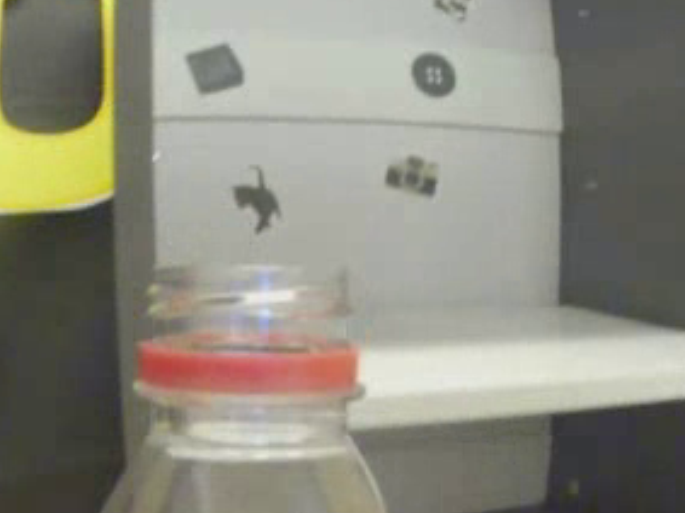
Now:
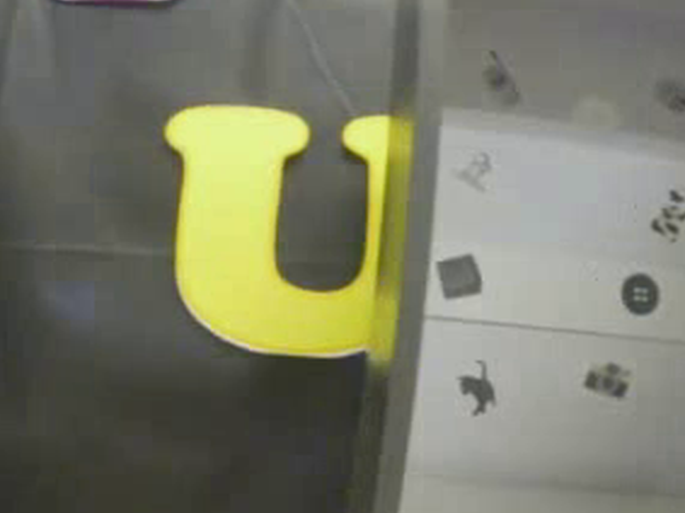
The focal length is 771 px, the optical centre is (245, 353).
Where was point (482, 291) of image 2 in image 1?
[245, 83]
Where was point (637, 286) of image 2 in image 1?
[429, 67]
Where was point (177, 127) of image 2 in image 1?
out of view
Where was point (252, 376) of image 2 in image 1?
out of view
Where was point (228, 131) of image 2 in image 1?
out of view
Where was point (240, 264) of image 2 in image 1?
out of view
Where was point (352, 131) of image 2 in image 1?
out of view
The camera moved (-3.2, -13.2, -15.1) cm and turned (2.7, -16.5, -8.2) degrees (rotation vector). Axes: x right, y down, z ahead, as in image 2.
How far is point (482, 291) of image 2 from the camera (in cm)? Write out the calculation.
Match in image 1: (245, 83)
Lens distortion: too large to triangulate
Depth ~ 71.6 cm
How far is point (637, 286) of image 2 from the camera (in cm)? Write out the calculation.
Match in image 1: (429, 67)
Lens distortion: too large to triangulate
Depth ~ 69.3 cm
